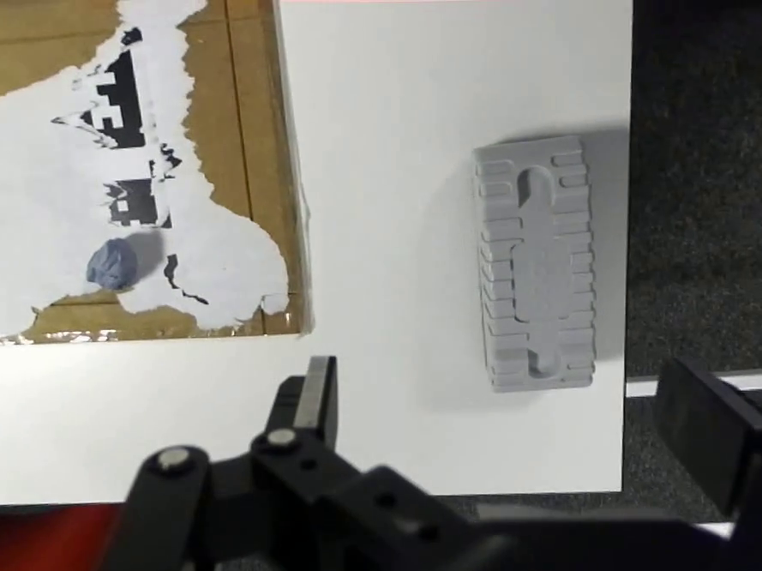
width (the grey block @ <542, 271>): 5.7 centimetres.
range to the cardboard @ <253, 128>: 36.1 centimetres.
the grey block @ <542, 271> camera depth: 31.9 centimetres.
object length the grey block @ <542, 271>: 13.4 centimetres.
